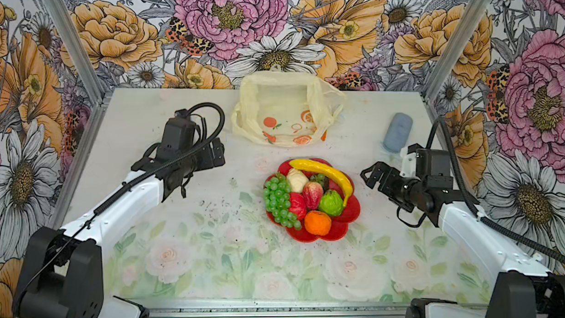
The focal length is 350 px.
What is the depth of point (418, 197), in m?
0.671
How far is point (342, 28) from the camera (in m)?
1.077
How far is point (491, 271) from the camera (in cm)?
48.7
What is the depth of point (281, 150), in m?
1.084
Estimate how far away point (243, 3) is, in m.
1.011
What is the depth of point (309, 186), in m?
0.899
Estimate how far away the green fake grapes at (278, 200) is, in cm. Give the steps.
Real size ≈ 13.6 cm
Opposite edges: (271, 175), (286, 226)
Size in the image = √((286 - 271)² + (226 - 175)²) = 53 px
Distance = focal length · real size / size in the image = 350 · 13.6 / 53 = 89.8 cm
